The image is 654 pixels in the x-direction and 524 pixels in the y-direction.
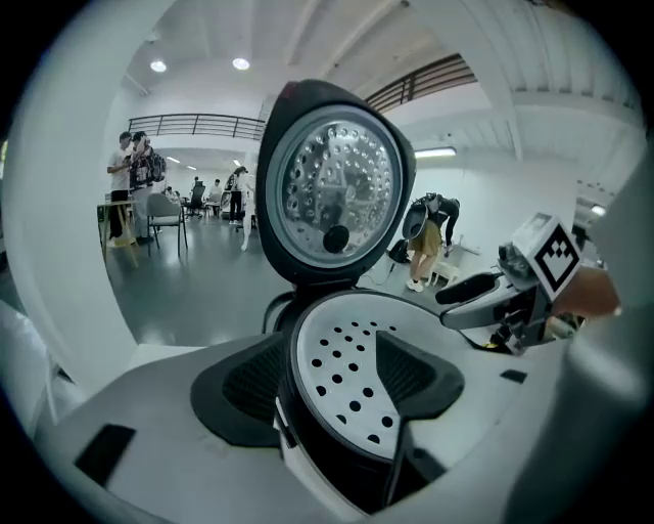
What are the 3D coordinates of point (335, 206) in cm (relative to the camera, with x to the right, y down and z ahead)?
(0.7, -7.5, 20.8)

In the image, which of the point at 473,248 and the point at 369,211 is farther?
the point at 473,248

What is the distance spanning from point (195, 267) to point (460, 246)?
3696 mm

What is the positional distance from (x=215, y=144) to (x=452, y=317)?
6145 millimetres

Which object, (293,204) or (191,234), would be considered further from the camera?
(191,234)

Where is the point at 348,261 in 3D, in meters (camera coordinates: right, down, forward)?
(0.032, 0.003, 0.264)

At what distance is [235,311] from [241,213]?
286.6 cm

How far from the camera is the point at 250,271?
169.9cm

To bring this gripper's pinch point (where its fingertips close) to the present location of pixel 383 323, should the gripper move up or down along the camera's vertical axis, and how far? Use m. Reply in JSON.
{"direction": "down", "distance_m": 0.024}

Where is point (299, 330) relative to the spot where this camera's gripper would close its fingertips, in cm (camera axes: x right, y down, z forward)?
(-3.5, 0.9, 1.9)

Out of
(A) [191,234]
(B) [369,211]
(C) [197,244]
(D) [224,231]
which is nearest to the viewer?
(B) [369,211]

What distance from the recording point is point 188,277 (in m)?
1.27

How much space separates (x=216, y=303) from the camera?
112.4 cm

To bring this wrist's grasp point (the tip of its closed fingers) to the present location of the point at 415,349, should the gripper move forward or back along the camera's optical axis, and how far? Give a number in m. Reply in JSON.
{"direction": "back", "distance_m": 0.050}

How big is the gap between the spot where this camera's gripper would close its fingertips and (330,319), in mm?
43

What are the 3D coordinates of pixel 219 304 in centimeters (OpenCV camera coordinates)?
(-95.6, 38.4, 112.8)

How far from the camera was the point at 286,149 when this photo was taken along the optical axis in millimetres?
135

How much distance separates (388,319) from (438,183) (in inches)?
136.29

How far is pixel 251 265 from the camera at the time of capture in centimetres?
182.7

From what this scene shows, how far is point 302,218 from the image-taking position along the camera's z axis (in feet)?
0.62

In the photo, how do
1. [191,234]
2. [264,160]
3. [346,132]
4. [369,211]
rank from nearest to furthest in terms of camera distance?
[264,160], [346,132], [369,211], [191,234]

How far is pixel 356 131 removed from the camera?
0.16 m

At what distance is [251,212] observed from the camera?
6.887ft

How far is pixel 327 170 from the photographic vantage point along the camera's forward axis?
0.576 ft

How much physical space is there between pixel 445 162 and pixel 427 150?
1.766 feet

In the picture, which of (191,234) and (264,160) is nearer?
(264,160)

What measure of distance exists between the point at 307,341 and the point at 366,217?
0.20 metres
